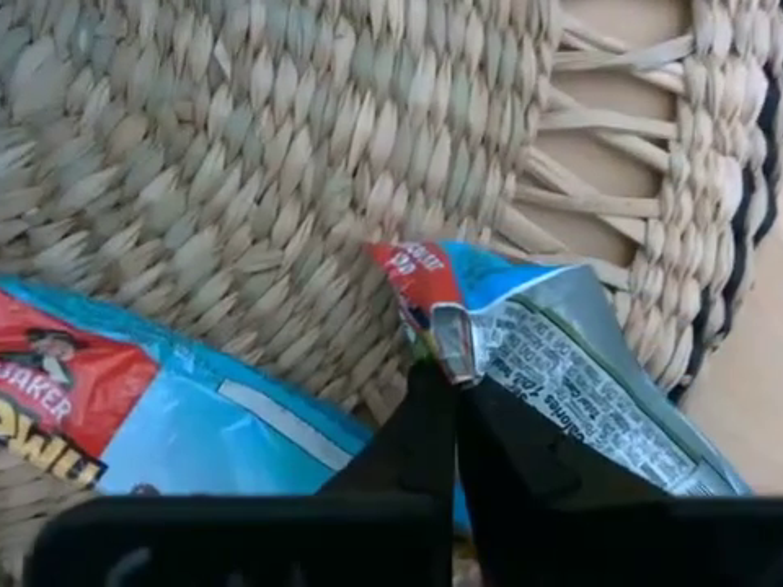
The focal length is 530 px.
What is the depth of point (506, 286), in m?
0.108
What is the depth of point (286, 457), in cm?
10.2
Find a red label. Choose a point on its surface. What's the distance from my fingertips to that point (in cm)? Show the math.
Where the fingertips would meet: pixel (453, 385), depth: about 10.9 cm
Red label: pixel (75, 375), depth: about 9.8 cm
Forward = object depth - fingertip depth = 9.8 - 10.9 = -1.1 cm
Right of the fingertips: about -7.2 cm
Down from the fingertips: about -0.3 cm
Total distance = sqrt(forward^2 + right^2 + down^2) = sqrt((-1.1)^2 + (-7.2)^2 + (-0.3)^2) = 7.3 cm
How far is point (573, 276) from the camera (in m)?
0.113
